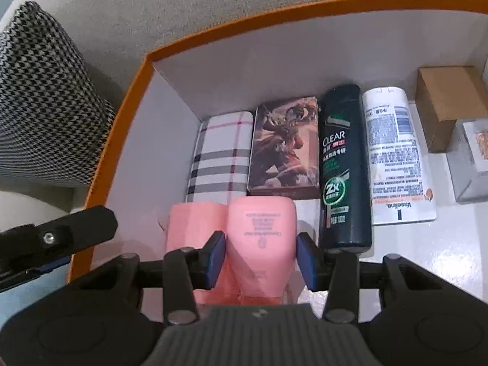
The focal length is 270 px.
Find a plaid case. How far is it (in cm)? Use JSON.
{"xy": [221, 155], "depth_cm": 22.7}
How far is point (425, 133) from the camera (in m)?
0.197
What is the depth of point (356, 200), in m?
0.171
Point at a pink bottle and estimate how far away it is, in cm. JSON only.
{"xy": [262, 231], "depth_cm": 12.1}
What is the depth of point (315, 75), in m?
0.208
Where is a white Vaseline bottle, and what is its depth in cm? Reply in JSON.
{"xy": [396, 155], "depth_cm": 18.5}
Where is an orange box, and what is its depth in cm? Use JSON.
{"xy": [136, 83], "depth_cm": 18.7}
